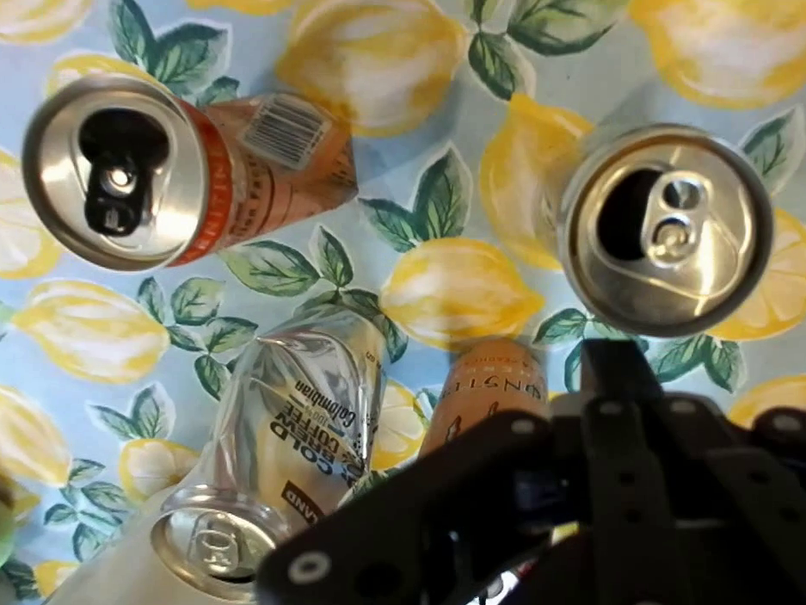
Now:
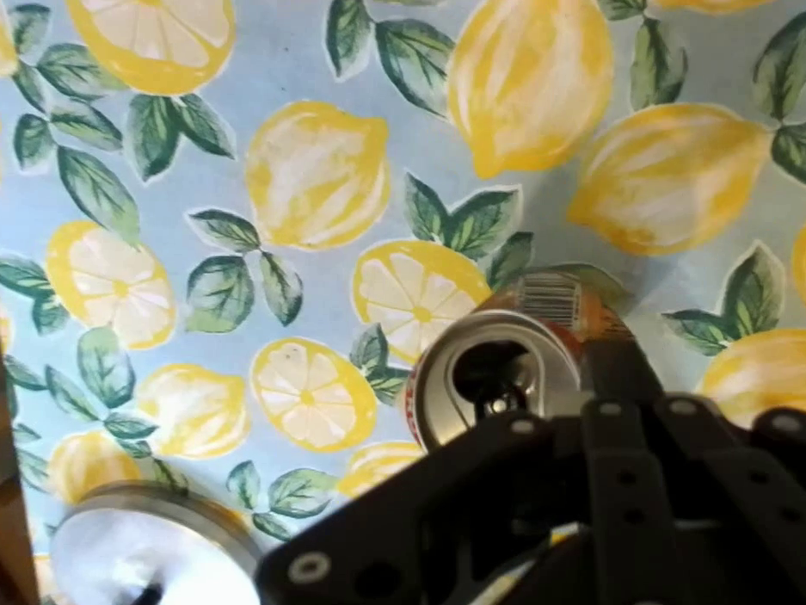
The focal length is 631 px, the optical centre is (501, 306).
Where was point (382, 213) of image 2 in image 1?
[83, 18]
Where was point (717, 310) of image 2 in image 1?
[410, 206]
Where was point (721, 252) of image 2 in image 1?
[416, 146]
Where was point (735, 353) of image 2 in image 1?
[422, 254]
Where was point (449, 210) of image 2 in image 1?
[155, 34]
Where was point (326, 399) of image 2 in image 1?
[9, 218]
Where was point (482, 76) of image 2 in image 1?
out of view
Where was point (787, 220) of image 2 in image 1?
[478, 129]
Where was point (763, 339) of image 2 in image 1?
[449, 245]
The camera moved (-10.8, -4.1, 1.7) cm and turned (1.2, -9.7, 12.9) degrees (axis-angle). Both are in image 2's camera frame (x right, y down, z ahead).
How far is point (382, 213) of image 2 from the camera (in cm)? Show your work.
Match in image 1: (83, 18)
Lens distortion: small
Without the rotation = (83, 18) rotated by (-1.2, 9.7, -12.9) degrees = (179, 139)
Parallax in x = 179 − 382 = -203 px
Pixels from centre = 179 − 501 = -322 px
Depth = (focal length × move right − pixels from centre × move ahead) ÷ parallax = (631 × (-10.8) − (-322) × 1.7) ÷ (-203) = (-6814.8 − (-547.4)) ÷ (-203) = -6267.4 ÷ (-203) = 30.9 cm
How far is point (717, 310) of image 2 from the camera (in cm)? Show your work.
Match in image 1: (410, 206)
Lens distortion: small
Without the rotation = (410, 206) rotated by (-1.2, 9.7, -12.9) degrees = (498, 231)
Parallax in x = 498 − 717 = -219 px
Pixels from centre = 498 − 501 = -3 px
Depth = (focal length × move right − pixels from centre × move ahead) ÷ parallax = (631 × (-10.8) − (-3) × 1.7) ÷ (-219) = (-6814.8 − (-5.1)) ÷ (-219) = -6809.7 ÷ (-219) = 31.1 cm
